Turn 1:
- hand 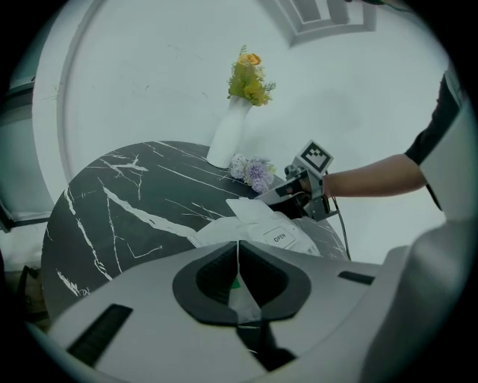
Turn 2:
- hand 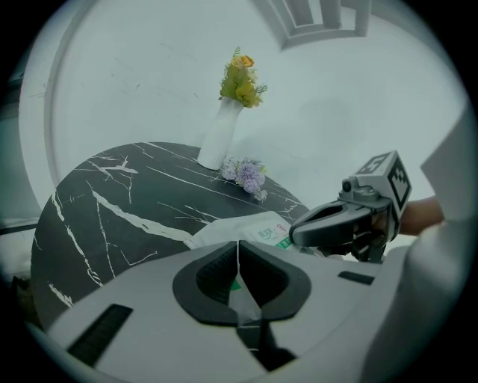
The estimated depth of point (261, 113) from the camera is 65.8 centimetres.
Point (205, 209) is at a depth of 21.1 centimetres.
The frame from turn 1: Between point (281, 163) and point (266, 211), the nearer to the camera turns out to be point (266, 211).
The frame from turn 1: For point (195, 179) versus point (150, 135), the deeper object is point (150, 135).
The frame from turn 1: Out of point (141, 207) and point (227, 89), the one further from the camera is point (227, 89).
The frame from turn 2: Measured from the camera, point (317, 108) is 45.8 centimetres away.
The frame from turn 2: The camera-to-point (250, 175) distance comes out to 34.6 centimetres.
